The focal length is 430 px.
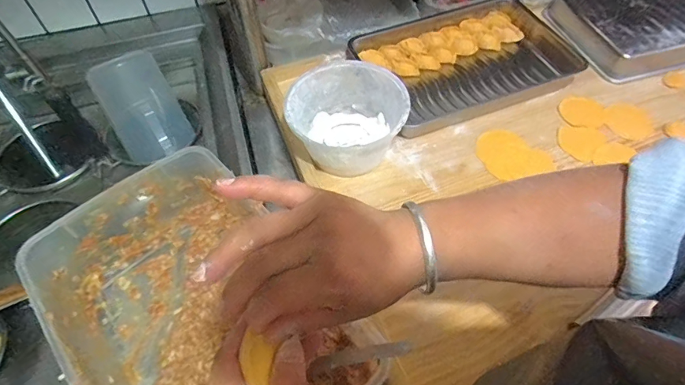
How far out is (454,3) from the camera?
86.5cm

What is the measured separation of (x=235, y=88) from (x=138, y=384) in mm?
506

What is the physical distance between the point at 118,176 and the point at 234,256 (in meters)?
0.632

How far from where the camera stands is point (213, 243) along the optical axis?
59.1 centimetres

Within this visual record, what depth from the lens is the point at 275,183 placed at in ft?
0.823

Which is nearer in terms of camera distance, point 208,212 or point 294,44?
point 208,212

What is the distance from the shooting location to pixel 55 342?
0.405 m

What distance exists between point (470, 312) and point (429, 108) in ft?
1.120

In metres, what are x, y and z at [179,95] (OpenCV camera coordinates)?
(-0.319, -0.190, 0.839)

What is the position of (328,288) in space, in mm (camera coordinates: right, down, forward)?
(-7, 51, 227)

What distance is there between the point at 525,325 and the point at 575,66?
18.80 inches

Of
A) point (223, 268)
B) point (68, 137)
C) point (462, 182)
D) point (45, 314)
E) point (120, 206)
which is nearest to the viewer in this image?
point (223, 268)

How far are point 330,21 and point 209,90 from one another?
262mm

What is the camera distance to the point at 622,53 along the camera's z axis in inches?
27.66

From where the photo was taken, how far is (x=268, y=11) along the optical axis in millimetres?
860

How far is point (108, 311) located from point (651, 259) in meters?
0.567

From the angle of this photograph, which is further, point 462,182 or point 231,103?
point 231,103

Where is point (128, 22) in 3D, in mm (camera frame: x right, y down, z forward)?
(-462, -366, 924)

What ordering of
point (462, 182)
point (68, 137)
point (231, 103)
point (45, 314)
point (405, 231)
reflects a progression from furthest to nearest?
point (68, 137) > point (231, 103) > point (462, 182) > point (45, 314) > point (405, 231)

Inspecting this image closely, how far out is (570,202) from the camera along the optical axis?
270mm

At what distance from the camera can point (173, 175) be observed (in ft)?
1.796

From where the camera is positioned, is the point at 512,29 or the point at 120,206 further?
the point at 512,29

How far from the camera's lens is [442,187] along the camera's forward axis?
59.8 centimetres
